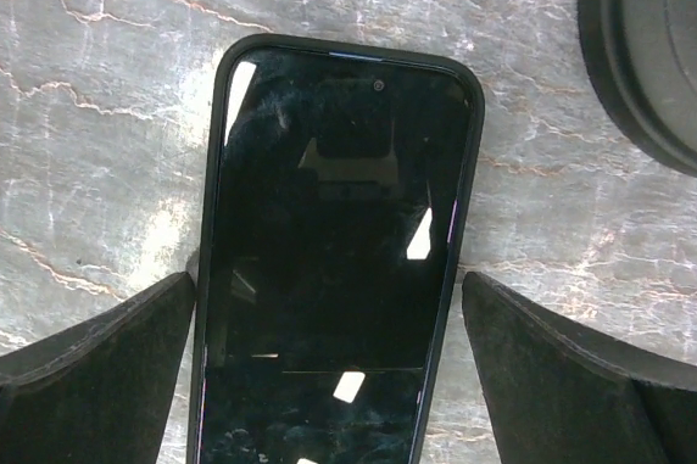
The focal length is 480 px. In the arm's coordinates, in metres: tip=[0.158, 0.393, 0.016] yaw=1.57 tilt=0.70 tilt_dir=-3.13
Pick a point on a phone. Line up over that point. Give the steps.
Phone: pixel (344, 145)
Going straight down, the gripper lands at: (326, 283)
Error right in the picture: about 0.006 m
Error up in the picture: about 0.042 m
Picture right, in the arm's axes = (cos(yaw), sin(yaw)) = (cos(1.57), sin(1.57)) = (0.001, 1.000)
Picture up, in the arm's axes = (-sin(yaw), cos(yaw)) = (-1.000, 0.001)
Move = error right * picture right + error up * picture up = 0.006 * (0.001, 1.000) + 0.042 * (-1.000, 0.001) = (-0.042, 0.006) m
Target = tip + move = (0.158, 0.393) + (-0.042, 0.006) = (0.116, 0.399) m
Length of the move = sqrt((-0.042)^2 + 0.006^2) = 0.042 m
Lined up to begin with (within 0.02 m)? 0.042 >= 0.02, so no
